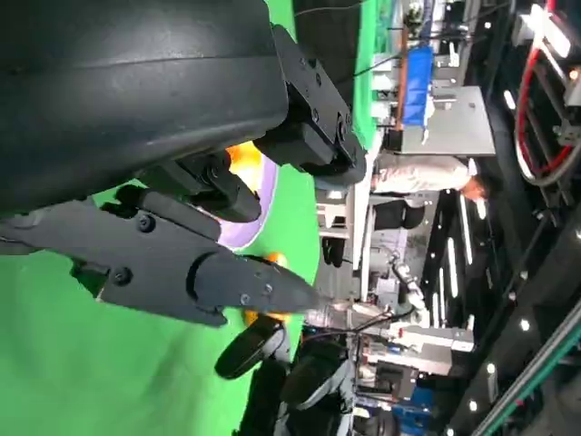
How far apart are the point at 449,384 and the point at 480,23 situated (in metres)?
5.788

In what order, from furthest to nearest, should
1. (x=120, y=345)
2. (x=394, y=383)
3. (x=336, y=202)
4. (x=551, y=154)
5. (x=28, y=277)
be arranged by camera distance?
(x=551, y=154)
(x=394, y=383)
(x=336, y=202)
(x=120, y=345)
(x=28, y=277)

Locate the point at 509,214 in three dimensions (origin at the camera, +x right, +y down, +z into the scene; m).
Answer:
(2.898, -0.061, 4.798)

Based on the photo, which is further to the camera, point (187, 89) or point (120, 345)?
point (120, 345)

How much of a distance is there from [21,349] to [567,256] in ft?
14.118

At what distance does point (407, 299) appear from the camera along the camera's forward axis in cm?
247.8

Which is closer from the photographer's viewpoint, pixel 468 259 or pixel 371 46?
pixel 371 46

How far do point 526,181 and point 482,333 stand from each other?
2.236 metres

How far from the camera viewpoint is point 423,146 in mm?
1415

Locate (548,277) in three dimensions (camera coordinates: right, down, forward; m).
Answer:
(2.644, 0.610, 3.690)

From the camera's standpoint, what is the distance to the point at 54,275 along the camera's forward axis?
18.7cm

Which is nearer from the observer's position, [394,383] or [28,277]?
[28,277]

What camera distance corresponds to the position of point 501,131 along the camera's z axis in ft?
17.717

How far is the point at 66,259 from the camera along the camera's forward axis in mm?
194

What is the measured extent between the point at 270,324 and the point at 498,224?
5760 mm

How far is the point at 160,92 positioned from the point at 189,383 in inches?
12.97

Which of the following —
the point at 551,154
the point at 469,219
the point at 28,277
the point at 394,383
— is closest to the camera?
the point at 28,277

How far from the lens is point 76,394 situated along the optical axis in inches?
8.17

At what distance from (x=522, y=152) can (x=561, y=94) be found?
2.813ft

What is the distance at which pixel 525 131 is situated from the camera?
515.4 cm

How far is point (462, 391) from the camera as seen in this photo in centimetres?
507.4

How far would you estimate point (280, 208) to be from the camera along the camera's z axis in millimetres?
564

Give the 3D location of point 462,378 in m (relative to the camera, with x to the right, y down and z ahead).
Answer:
(2.419, 2.311, 5.128)
